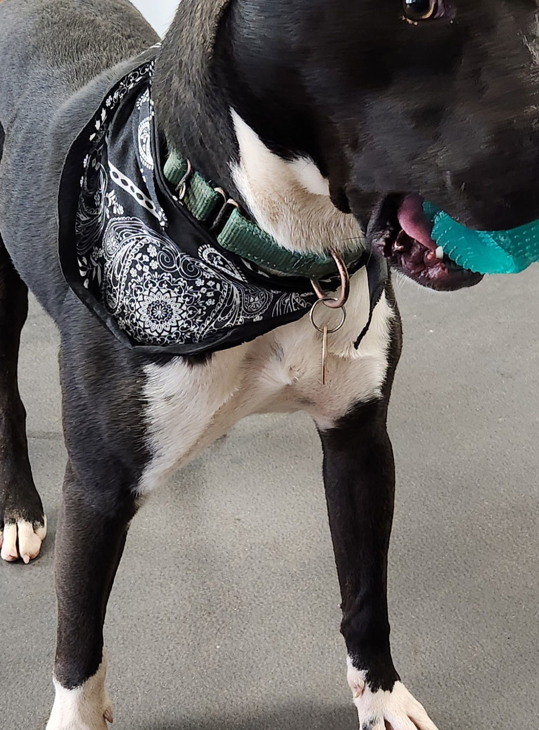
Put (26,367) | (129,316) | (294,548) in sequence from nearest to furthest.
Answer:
1. (129,316)
2. (294,548)
3. (26,367)

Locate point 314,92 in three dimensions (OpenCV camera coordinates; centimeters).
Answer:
(4, -24, 88)

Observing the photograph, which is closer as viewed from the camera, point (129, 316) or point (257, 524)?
point (129, 316)

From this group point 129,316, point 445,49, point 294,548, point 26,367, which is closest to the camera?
point 445,49

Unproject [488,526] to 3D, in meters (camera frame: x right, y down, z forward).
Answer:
(0.38, 0.28, 1.76)

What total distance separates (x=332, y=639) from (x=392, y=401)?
64cm

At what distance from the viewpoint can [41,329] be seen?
8.06 ft

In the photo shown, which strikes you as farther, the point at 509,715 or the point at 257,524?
the point at 257,524

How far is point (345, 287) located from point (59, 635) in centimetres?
58

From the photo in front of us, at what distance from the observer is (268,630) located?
160 cm

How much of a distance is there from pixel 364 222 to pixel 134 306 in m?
0.30

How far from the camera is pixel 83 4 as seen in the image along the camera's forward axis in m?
1.60

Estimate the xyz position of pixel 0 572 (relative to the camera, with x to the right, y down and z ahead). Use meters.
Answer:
(-0.45, 0.35, 1.75)

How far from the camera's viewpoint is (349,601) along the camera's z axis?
139 cm

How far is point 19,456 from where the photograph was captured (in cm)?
182

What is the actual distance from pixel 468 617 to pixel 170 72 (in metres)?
0.98

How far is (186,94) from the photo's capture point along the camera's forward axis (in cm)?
101

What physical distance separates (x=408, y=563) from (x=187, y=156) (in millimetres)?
910

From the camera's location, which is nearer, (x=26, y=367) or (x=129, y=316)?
(x=129, y=316)

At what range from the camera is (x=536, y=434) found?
6.47ft

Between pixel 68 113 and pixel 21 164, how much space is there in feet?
0.38

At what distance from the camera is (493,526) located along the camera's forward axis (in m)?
1.76

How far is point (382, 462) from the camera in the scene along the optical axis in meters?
1.32
